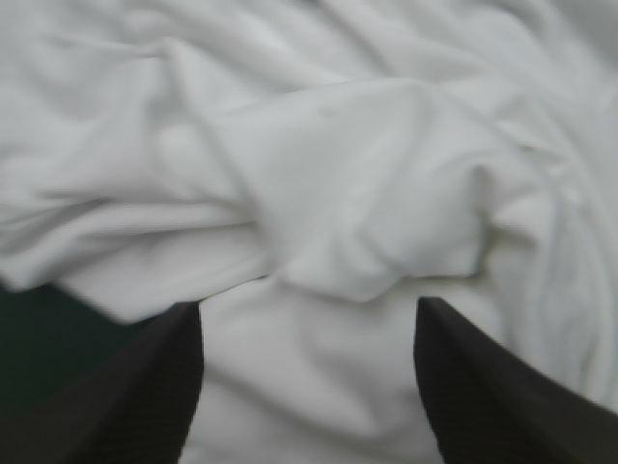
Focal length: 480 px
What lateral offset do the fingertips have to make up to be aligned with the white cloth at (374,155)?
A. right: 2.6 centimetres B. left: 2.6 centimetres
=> A
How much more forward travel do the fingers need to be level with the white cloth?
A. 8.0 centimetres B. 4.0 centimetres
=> A
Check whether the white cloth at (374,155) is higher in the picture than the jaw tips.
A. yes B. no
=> A
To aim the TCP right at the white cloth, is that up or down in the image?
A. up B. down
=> A
